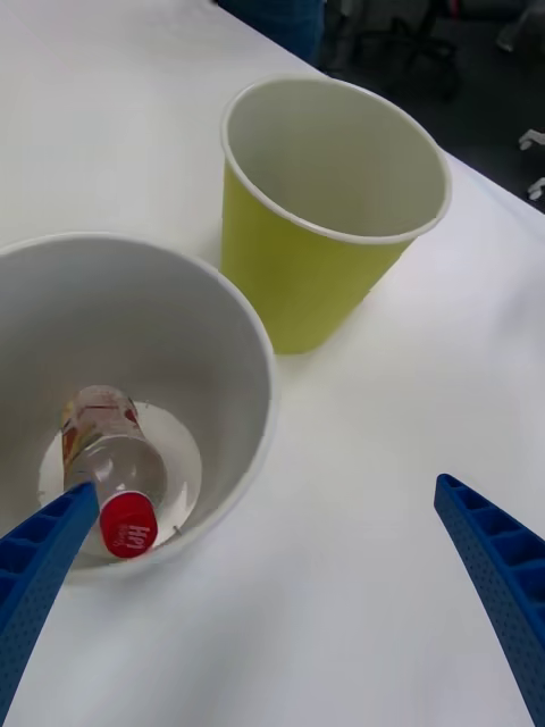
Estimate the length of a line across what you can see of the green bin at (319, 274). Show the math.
Actual size ≈ 19.1 cm
Opposite edges: (225, 121), (384, 274)
Size in pixels = √((384 − 225)² + (274 − 121)²) = 221 px
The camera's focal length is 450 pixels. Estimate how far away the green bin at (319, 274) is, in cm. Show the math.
Distance = focal length × actual size ÷ size in pixels = 450 × 19.1 ÷ 221 = 38.9 cm
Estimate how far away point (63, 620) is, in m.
0.369
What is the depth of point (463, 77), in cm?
287.3
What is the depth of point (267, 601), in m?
0.412
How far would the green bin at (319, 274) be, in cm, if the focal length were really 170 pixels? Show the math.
Distance = focal length × actual size ÷ size in pixels = 170 × 19.1 ÷ 221 = 14.7 cm
